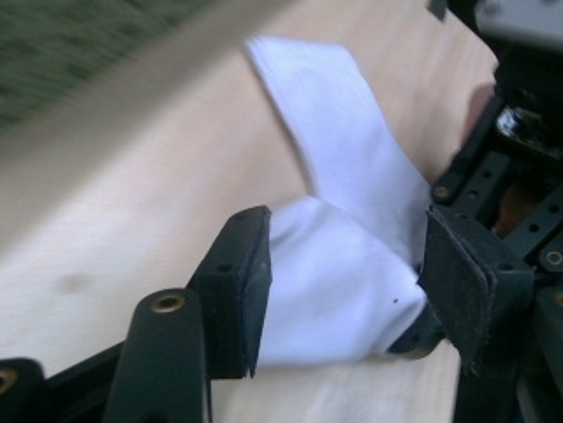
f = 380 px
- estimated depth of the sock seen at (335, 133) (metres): 0.205
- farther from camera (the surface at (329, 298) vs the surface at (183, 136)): surface at (183, 136)
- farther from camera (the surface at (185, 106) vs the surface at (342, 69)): surface at (342, 69)
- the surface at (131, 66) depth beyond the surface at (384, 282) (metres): 0.031
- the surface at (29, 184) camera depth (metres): 0.128
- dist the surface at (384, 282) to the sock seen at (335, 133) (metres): 0.098
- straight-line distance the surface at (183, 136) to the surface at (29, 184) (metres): 0.057
